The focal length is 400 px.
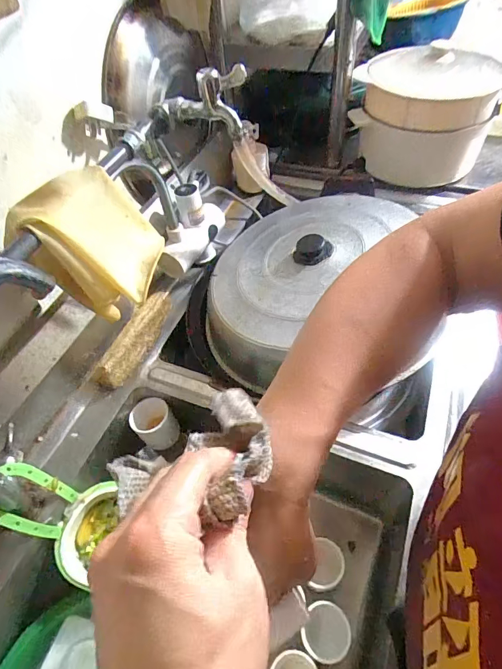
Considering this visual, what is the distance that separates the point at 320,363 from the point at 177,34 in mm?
733

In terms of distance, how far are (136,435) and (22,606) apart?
9.52 inches

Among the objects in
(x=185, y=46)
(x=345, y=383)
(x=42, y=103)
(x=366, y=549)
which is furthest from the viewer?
(x=185, y=46)

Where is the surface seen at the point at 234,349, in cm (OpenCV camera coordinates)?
(-2.3, 2.1, 55.6)

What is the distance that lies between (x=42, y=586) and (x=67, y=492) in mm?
126

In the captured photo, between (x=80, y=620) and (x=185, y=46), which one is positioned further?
(x=185, y=46)

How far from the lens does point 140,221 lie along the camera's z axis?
1.650 ft

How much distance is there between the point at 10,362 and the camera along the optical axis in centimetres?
51.7

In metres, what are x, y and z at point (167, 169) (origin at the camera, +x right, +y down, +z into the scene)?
(-0.159, -0.313, 0.750)

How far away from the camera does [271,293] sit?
54.7 cm

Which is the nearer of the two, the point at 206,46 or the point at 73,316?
the point at 73,316

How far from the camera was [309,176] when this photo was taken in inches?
34.80

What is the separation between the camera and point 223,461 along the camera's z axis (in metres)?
0.196

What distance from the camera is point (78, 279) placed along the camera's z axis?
1.418 ft

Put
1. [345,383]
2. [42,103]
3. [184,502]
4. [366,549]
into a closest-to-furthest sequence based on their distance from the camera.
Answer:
[184,502], [345,383], [42,103], [366,549]

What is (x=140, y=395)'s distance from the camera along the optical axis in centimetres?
60.3

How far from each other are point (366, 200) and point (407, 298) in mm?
424

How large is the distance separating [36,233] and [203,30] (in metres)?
0.545

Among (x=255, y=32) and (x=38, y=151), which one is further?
(x=255, y=32)

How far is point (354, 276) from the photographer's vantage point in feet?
0.916

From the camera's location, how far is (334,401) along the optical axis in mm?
240

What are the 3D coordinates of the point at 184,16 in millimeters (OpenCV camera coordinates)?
(-115, -553, 688)

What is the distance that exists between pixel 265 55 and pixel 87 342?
0.660m
